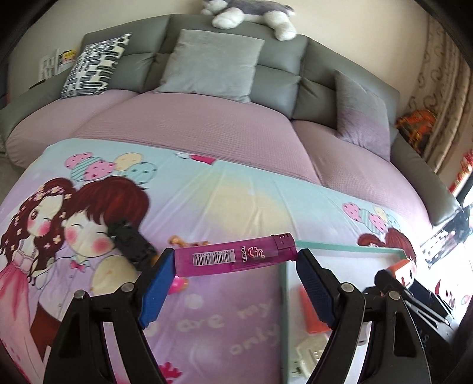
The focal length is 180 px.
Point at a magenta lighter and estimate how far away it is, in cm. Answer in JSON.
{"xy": [244, 255], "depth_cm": 11.0}
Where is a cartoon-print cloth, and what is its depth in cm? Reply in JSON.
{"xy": [215, 331], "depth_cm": 15.6}
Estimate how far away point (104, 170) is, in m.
0.258
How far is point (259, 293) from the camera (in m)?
0.195
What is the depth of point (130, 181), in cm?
25.7
